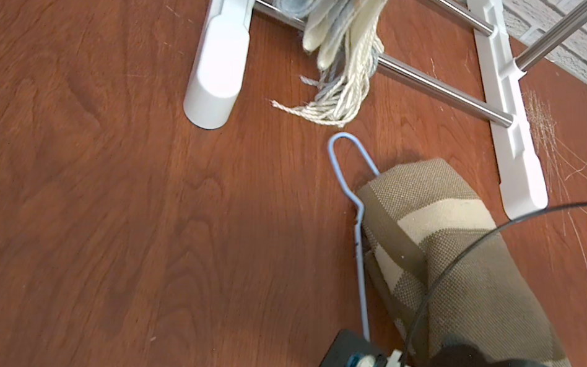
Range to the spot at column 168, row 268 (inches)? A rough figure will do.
12 inches
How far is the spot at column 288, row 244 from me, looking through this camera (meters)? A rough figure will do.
0.34 meters
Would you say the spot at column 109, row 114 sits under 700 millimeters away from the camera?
yes
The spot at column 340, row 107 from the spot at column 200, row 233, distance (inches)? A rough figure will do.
6 inches
